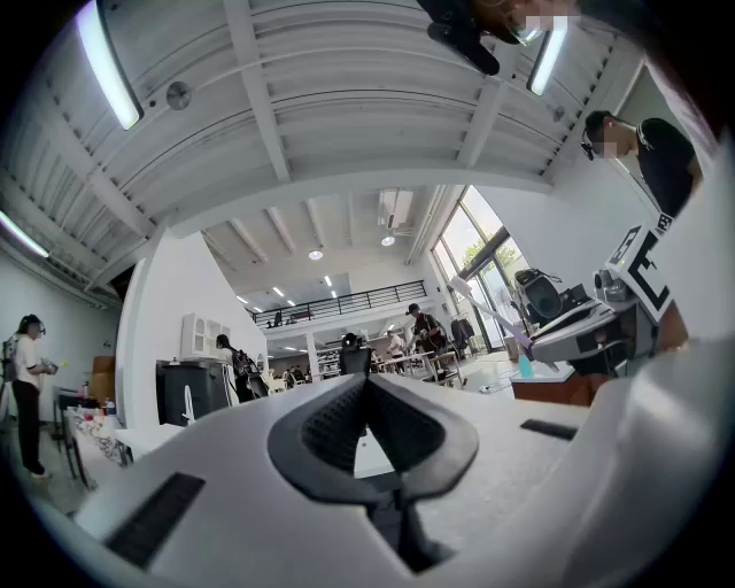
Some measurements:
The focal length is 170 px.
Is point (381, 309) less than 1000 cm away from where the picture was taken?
yes

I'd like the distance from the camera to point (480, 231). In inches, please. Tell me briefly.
Point (480, 231) is at a depth of 165 in.

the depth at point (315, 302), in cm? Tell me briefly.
The z-distance from the camera to point (315, 302) is 726 cm.

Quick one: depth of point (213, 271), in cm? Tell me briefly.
The z-distance from the camera to point (213, 271) is 290 cm.

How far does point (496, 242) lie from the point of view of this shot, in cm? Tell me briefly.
The depth of point (496, 242) is 369 cm.

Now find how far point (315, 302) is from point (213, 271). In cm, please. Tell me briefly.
Measured point to point, point (213, 271) and point (315, 302) are 456 cm apart.

